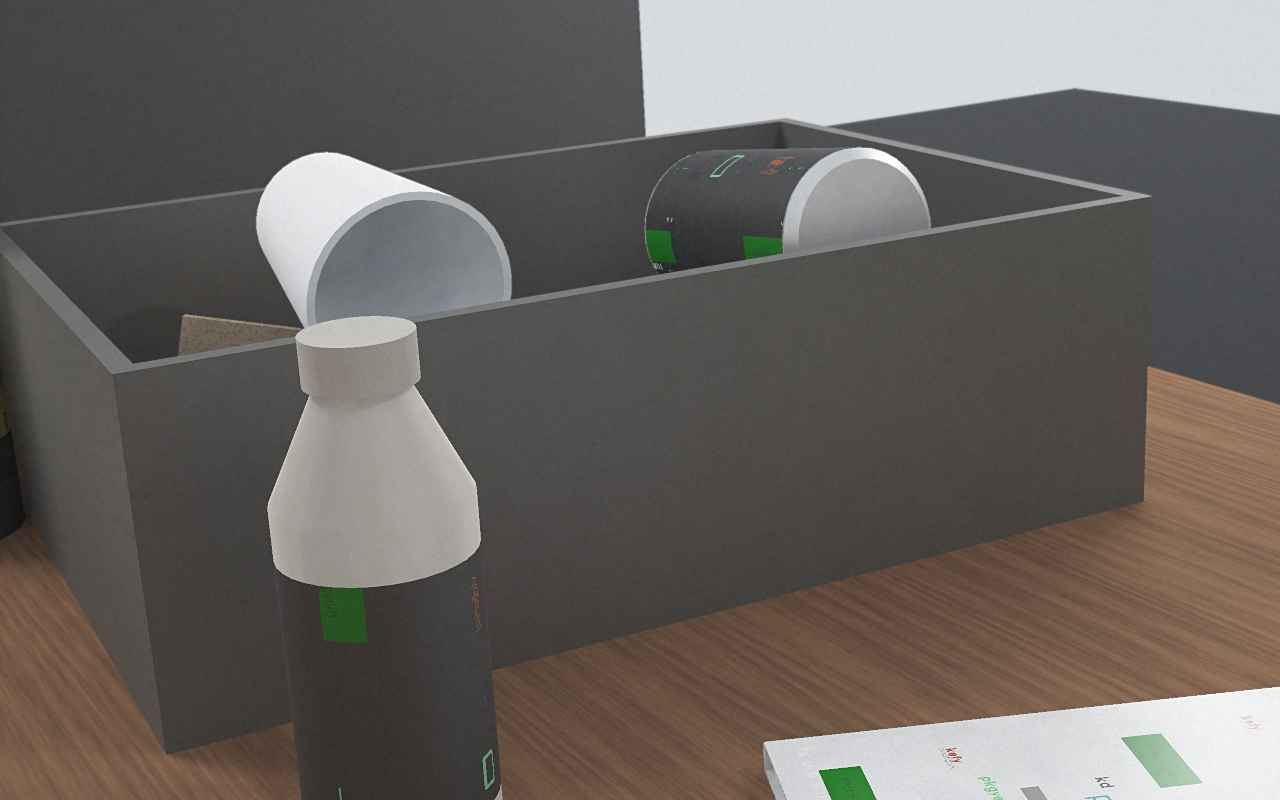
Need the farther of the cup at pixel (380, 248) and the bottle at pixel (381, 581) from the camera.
the cup
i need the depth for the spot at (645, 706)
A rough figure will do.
58 centimetres
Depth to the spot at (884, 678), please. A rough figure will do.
59 centimetres
